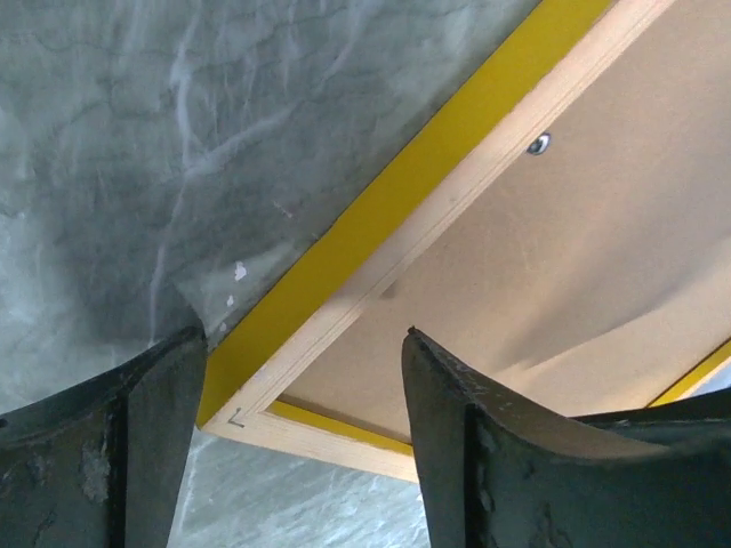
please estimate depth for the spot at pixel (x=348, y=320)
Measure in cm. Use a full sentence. The camera is separated from the spot at pixel (x=348, y=320) by 14.4 centimeters.
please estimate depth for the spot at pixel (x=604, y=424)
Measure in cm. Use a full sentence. The camera is separated from the spot at pixel (x=604, y=424) by 19.7 centimeters.
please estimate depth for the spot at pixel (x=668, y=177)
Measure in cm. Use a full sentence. The camera is separated from the spot at pixel (x=668, y=177) by 19.6 centimeters.
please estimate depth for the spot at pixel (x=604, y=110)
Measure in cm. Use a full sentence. The camera is separated from the spot at pixel (x=604, y=110) by 15.5 centimeters.
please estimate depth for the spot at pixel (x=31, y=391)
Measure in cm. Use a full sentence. The camera is separated from the spot at pixel (x=31, y=391) by 13.1 centimeters.
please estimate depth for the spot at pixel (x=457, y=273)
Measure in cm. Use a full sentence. The camera is separated from the spot at pixel (x=457, y=273) by 17.0 centimeters.
